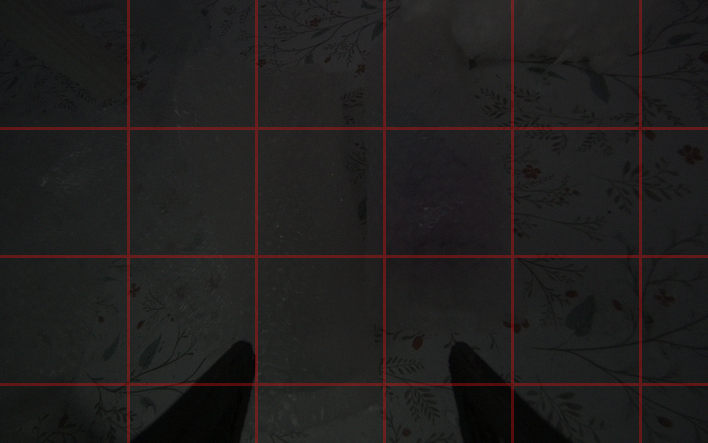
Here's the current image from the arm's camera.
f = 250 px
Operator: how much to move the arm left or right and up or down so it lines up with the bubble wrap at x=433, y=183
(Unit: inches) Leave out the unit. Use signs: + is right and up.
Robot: [+1.9, +1.6]
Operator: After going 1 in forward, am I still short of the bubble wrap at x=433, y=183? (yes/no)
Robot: Yes
